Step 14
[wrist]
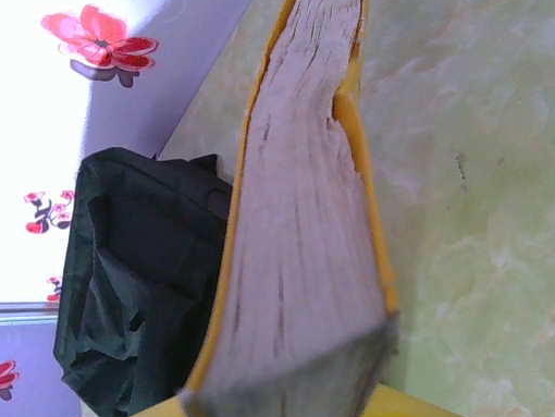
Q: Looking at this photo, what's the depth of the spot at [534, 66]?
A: 22.5cm
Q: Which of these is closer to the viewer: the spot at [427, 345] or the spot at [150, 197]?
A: The spot at [427, 345]
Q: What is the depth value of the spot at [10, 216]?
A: 62.5cm
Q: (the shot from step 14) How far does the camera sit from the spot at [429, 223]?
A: 26.1cm
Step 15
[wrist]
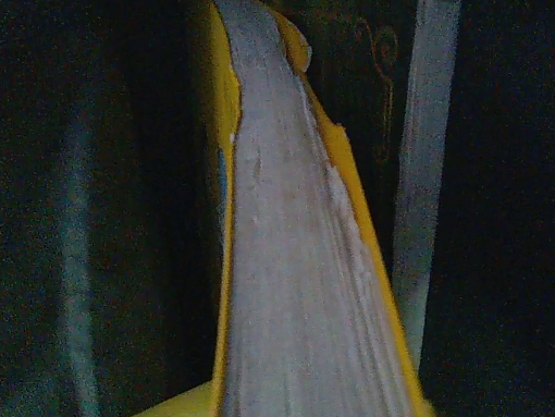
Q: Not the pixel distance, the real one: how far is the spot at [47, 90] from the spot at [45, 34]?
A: 1.9cm
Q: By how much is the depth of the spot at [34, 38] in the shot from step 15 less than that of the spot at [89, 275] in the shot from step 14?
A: 32.6cm
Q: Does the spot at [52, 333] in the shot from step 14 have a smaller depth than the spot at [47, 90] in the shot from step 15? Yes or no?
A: No
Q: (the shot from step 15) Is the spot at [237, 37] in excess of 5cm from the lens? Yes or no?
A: Yes
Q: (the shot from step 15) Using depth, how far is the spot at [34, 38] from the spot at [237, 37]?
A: 9.8cm
